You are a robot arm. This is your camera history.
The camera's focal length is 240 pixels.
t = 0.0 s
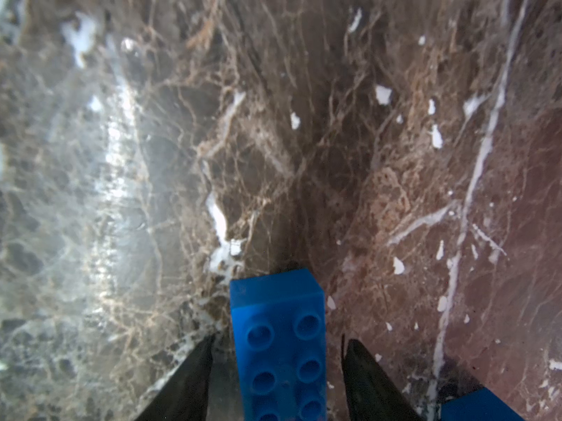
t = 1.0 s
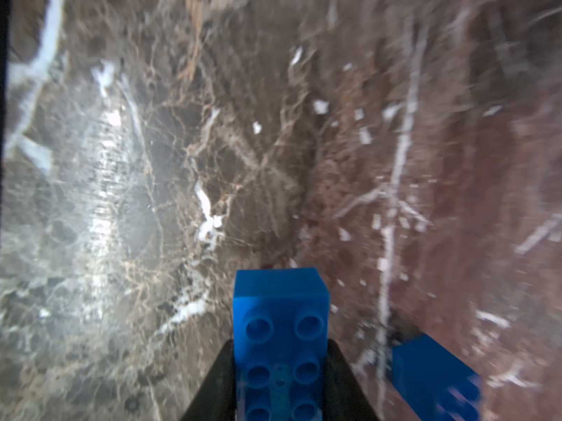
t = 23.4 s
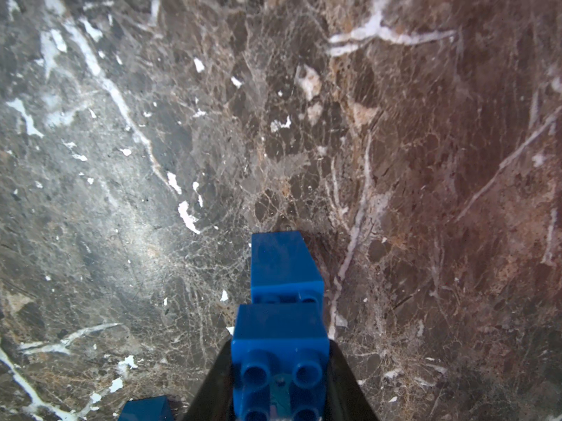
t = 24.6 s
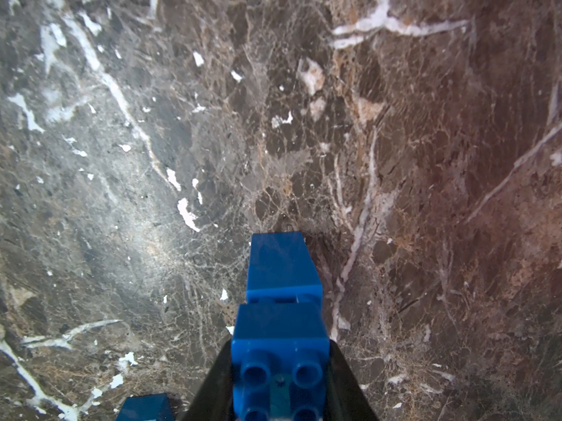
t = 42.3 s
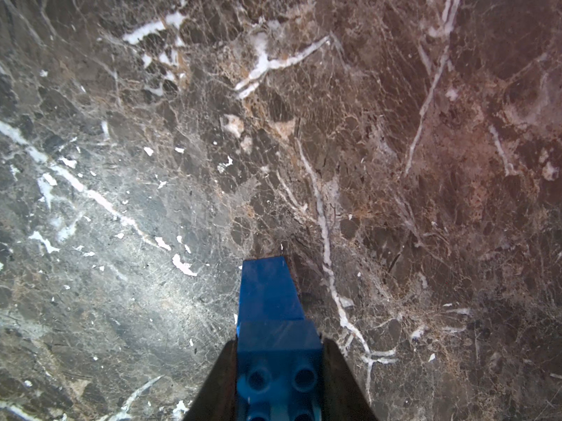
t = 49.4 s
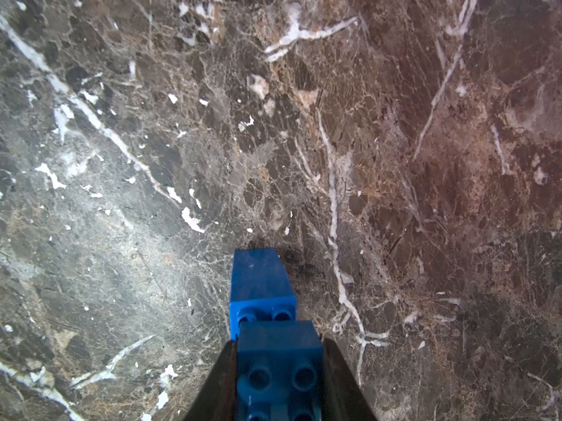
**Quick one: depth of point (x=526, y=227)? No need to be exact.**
I'd say 9 in.

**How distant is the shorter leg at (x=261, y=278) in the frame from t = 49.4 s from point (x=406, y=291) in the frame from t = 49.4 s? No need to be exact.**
They're about 6 in apart.

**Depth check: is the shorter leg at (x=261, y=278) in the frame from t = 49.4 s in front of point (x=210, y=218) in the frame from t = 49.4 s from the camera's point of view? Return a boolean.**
True

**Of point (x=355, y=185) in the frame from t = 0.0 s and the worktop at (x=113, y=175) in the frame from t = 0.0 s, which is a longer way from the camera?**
Looks like point (x=355, y=185) in the frame from t = 0.0 s.

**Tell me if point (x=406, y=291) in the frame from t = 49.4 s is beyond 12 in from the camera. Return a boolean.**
False

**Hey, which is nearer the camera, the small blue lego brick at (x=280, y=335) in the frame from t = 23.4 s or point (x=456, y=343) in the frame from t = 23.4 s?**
The small blue lego brick at (x=280, y=335) in the frame from t = 23.4 s, I think.

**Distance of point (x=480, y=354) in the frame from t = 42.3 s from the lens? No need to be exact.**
That's 9 in.

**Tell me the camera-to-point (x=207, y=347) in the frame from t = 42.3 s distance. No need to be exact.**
Close to 7 in.

